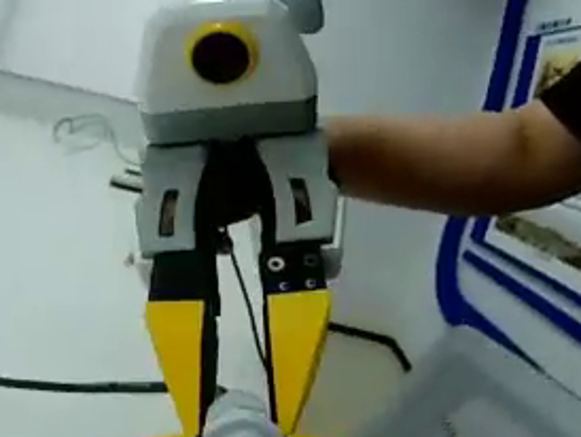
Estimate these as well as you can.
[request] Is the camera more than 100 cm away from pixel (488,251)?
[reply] Yes.
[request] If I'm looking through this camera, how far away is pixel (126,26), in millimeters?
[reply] 2120 mm.
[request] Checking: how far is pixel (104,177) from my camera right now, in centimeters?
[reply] 109.1 cm.
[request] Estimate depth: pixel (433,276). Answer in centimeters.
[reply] 240.4 cm.
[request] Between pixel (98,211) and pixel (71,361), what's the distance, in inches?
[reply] 19.4 in.
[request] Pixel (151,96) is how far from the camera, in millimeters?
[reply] 167 mm.
